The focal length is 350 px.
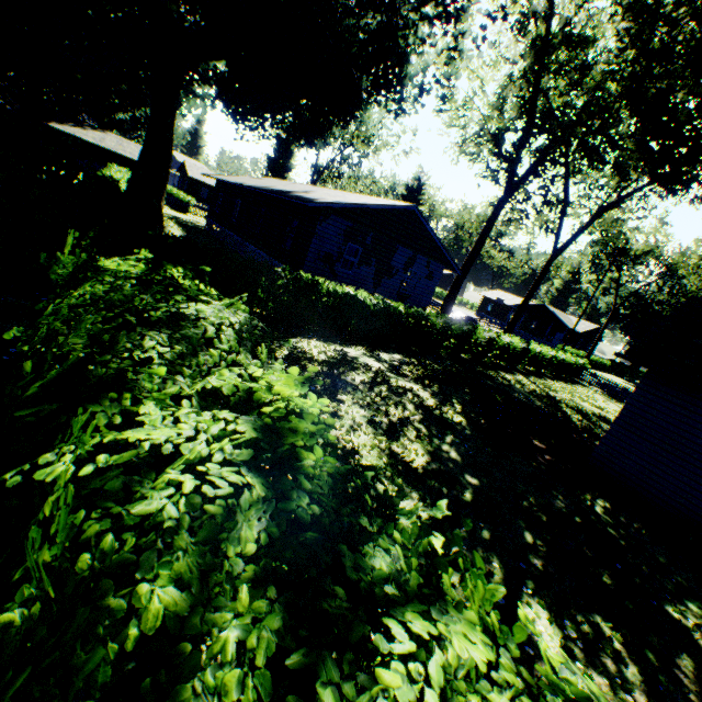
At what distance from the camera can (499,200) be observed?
23.8 meters

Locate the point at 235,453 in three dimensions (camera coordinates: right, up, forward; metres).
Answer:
(-0.54, -0.47, 1.62)

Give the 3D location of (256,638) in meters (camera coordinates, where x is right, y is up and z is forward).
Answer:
(-0.25, -0.77, 0.94)

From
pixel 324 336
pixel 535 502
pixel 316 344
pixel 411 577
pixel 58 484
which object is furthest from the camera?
pixel 324 336

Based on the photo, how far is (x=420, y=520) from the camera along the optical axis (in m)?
5.28

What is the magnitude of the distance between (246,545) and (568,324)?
68.0 metres

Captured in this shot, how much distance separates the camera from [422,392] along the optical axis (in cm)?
1114

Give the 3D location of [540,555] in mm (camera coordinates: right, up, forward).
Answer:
(2967, -3208, 5504)

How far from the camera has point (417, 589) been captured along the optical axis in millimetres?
1283

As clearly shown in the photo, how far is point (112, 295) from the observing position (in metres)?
2.80

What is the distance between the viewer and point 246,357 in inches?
102

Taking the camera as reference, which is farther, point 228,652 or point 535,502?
point 535,502

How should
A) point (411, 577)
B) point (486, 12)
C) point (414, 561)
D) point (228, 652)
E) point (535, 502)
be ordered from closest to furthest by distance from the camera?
point (228, 652)
point (411, 577)
point (414, 561)
point (535, 502)
point (486, 12)

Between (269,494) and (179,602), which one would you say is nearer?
(179,602)

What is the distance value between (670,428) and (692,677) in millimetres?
6487

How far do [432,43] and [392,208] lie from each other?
7051 millimetres

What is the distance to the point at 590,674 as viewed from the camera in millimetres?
3816

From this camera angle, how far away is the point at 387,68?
18219 millimetres

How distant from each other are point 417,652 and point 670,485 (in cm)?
1149

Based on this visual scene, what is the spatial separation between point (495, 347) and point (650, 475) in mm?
12826

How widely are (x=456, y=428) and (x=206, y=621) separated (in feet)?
30.0

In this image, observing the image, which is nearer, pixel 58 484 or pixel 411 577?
pixel 58 484

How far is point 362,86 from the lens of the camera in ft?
65.7
